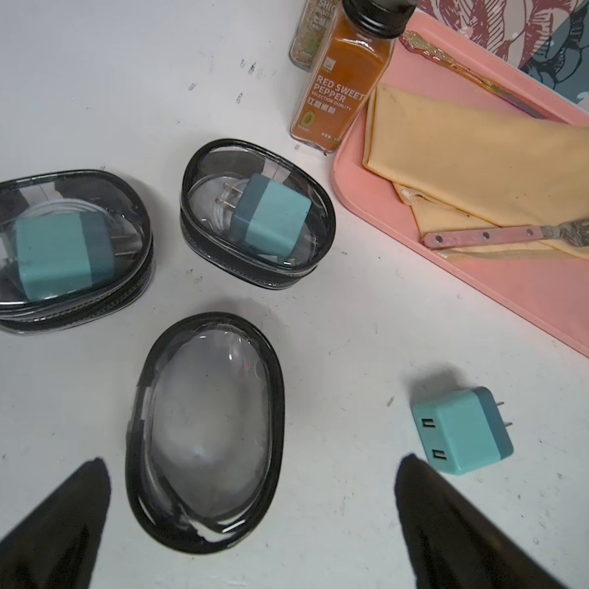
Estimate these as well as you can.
To centre the teal plug adapter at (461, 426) in a zoomed-in view, which direction should the view window pan, right or left? Answer: Right.
One statement says the teal plug adapter is right of the image centre; another says it is left. Which should be rejected, the second or the first? Answer: The second.
